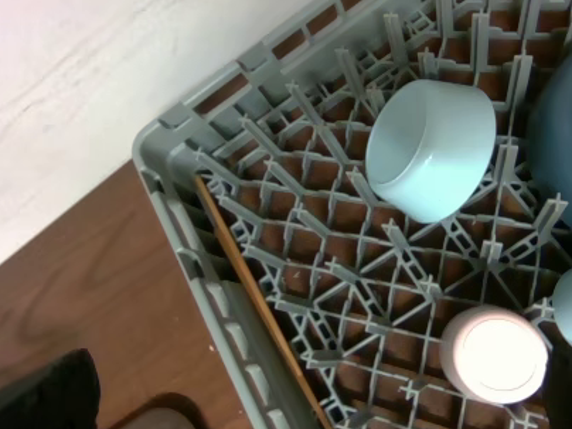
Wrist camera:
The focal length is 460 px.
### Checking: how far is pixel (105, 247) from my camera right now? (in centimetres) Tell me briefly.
Pixel (105, 247) has a depth from the camera of 56.3 cm.

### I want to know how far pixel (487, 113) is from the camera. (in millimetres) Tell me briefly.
Pixel (487, 113) lies at roughly 332 mm from the camera.

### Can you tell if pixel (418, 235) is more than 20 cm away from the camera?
Yep.

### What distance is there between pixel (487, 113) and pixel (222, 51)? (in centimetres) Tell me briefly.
The vector from pixel (487, 113) to pixel (222, 51) has a length of 31.1 cm.

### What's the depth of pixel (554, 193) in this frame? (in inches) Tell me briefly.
From the lens, pixel (554, 193) is about 13.2 in away.

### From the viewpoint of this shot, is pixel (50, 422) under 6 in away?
Yep.

